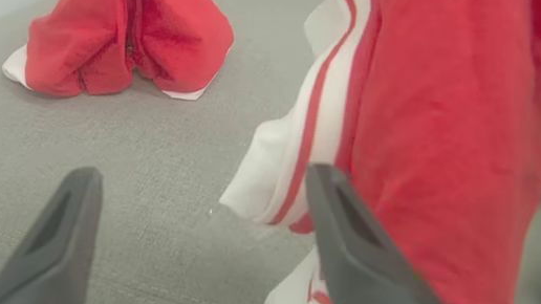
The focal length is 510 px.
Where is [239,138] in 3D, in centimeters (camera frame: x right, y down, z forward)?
(-2.5, -1.1, 41.1)

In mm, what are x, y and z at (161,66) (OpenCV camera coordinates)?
(-97, -77, 448)

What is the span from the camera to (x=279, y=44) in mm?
571

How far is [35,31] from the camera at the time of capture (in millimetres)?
439

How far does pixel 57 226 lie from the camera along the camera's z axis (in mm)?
85

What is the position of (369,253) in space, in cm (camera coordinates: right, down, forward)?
(1.6, 1.7, 8.5)

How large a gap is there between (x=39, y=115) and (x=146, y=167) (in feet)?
0.364

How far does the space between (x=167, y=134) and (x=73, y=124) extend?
7.8 centimetres

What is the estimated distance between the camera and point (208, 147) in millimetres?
398

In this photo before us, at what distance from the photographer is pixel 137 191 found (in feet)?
1.154

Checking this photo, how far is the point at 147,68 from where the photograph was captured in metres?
0.448

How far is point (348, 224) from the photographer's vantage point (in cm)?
9.2

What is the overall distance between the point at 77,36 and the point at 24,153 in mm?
106

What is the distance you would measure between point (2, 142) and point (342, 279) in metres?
0.362

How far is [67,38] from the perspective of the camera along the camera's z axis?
0.407m

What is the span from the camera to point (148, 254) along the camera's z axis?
321mm
